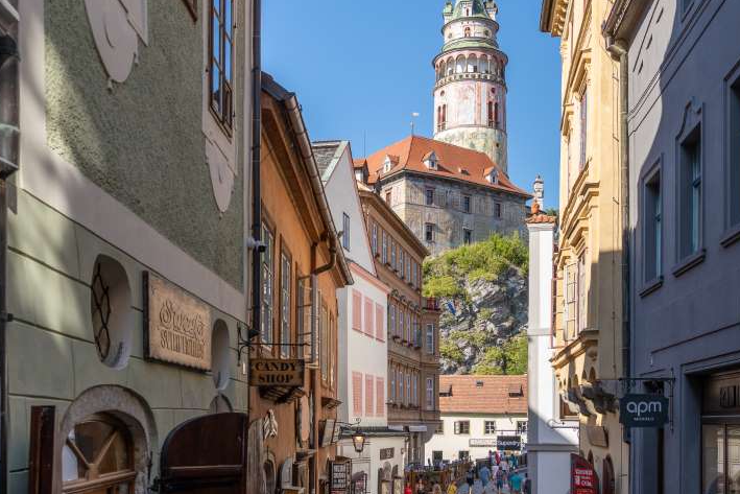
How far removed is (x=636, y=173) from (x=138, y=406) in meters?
10.1

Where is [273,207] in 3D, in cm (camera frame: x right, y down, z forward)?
(-126, -52, 1598)

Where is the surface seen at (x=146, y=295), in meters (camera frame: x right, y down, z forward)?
(-1.50, 0.32, 8.24)

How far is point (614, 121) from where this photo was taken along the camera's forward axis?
18.2 meters

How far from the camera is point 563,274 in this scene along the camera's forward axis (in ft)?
87.9

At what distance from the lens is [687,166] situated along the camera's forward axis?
1311 cm

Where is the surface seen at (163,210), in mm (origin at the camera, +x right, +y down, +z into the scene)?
(-1524, -271, 9014)

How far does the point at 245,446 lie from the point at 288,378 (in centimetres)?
406

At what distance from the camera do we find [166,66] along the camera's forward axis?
9.08 m

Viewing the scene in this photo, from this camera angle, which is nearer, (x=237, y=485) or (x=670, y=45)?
(x=237, y=485)

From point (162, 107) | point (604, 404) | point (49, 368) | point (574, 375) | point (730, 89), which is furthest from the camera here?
point (574, 375)

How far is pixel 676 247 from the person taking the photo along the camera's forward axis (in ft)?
44.0

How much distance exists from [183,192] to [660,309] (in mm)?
7127

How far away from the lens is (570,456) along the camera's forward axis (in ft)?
104

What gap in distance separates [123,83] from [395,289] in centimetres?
4141

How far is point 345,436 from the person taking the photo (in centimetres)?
2941

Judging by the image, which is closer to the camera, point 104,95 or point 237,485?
point 104,95

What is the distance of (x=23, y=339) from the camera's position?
580 cm

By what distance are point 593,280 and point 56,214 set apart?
1420 centimetres

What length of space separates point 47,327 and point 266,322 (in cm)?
935

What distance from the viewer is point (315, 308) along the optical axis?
22.1 meters

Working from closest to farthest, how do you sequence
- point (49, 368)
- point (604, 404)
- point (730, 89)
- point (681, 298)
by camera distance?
point (49, 368)
point (730, 89)
point (681, 298)
point (604, 404)

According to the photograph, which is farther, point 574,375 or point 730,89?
point 574,375
